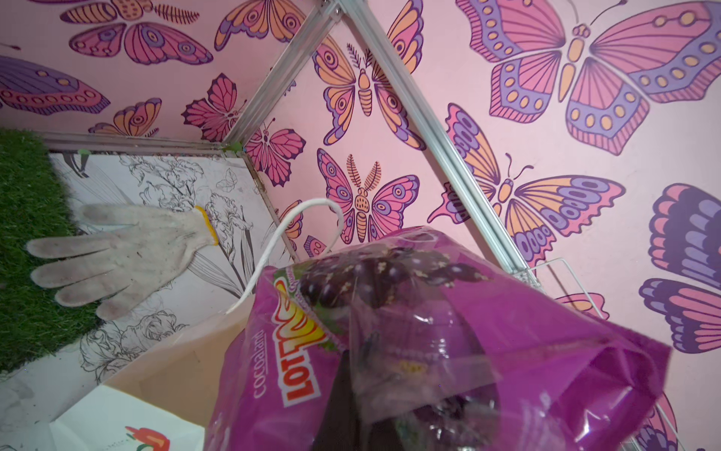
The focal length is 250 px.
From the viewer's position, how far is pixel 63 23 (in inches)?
12.05

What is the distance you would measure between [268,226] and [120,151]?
0.282m

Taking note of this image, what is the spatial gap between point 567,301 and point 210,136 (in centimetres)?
77.2

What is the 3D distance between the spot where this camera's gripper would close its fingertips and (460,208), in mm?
392

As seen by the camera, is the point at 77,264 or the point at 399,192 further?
the point at 399,192

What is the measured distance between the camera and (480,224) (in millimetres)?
387

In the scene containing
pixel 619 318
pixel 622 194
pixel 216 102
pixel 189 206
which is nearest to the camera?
pixel 622 194

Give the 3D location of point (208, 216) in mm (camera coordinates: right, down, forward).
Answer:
(-278, -5, 486)

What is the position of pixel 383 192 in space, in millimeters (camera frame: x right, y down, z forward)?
(58, -50, 497)

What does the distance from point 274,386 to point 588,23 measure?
49.6cm

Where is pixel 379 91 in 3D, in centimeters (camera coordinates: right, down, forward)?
(4.7, -22.0, 46.7)

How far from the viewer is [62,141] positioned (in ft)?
1.268

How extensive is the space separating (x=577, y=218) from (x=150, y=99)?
2.337ft

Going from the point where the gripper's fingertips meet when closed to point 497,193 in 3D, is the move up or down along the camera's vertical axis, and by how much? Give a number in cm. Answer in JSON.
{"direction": "up", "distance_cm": 9.0}

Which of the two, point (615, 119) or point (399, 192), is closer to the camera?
point (615, 119)

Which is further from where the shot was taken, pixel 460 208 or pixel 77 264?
pixel 460 208

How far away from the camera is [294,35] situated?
49.6cm

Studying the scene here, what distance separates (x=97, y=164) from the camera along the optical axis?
39.6 cm

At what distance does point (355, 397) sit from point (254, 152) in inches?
26.15

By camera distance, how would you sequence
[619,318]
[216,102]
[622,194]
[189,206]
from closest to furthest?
1. [622,194]
2. [619,318]
3. [189,206]
4. [216,102]

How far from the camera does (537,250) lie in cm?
39.0

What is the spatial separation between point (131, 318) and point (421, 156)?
489 mm

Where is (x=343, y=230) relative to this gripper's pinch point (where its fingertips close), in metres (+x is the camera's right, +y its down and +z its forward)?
(-0.021, -0.028, 0.462)

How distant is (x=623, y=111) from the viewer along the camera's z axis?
12.71 inches

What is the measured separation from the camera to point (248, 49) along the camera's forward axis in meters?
0.469

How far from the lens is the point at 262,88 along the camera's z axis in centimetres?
56.1

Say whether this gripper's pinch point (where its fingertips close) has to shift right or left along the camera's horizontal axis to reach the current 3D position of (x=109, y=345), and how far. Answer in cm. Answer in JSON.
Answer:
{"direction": "left", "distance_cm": 30.1}
